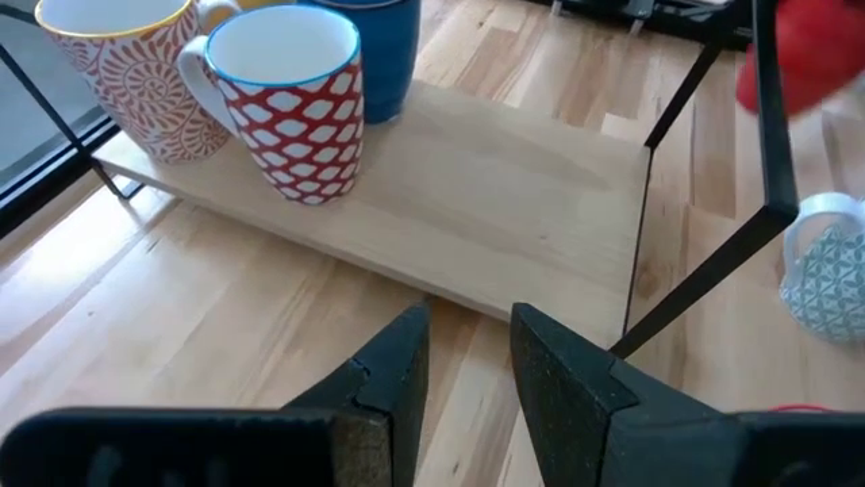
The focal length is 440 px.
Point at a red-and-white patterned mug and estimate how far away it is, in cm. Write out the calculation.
Location: (280, 53)
Edge pixels: (242, 140), (359, 38)
Apparent size = √((359 − 242)² + (140 − 38)²) = 155 px
True size ≈ 9.2 cm
Depth = focal length × true size / apparent size = 440 × 9.2 / 155 = 26.1 cm
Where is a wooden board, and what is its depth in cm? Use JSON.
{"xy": [488, 214], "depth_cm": 31.8}
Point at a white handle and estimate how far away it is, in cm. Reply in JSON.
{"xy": [827, 203], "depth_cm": 27.3}
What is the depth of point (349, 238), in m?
0.300
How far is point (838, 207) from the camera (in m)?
0.270
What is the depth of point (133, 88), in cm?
26.2
